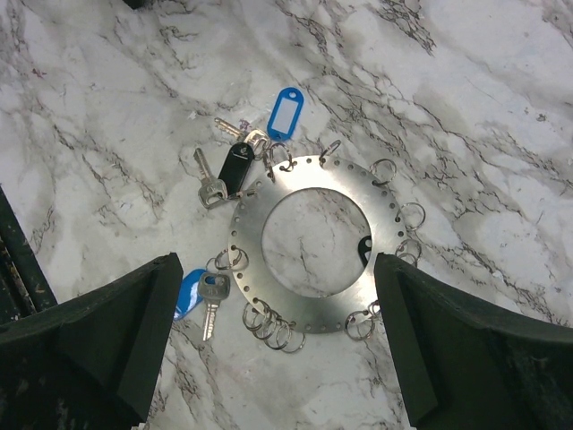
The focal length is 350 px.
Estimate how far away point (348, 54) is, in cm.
30.1
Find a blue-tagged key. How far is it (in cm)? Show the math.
Pixel: (190, 299)
Endpoints: (186, 313), (196, 269)
Size in pixels = sqrt((196 - 186)**2 + (313 - 269)**2) = 45 px
True size ~ 3.5 cm
Depth = focal length * true size / size in pixels = 350 * 3.5 / 45 = 27.2 cm
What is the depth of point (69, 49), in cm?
31.9
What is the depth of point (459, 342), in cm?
7.5
